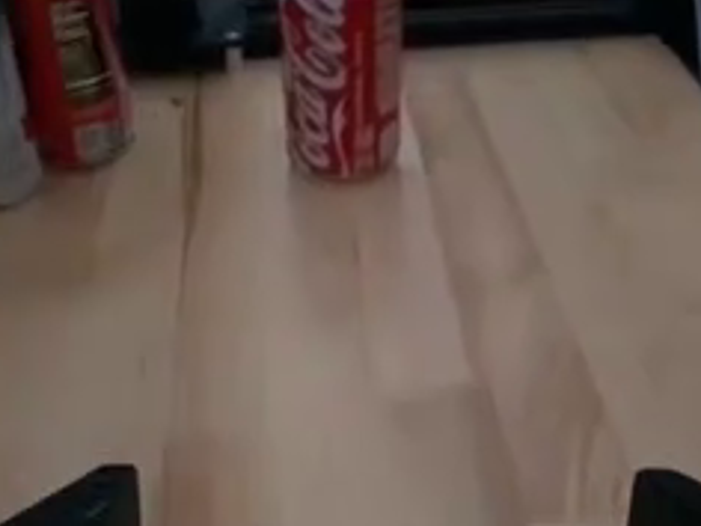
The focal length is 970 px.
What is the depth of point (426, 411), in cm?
40.8
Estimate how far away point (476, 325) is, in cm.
45.0
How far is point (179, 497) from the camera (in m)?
0.377
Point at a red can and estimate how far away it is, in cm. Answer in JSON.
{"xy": [343, 43], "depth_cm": 49.6}
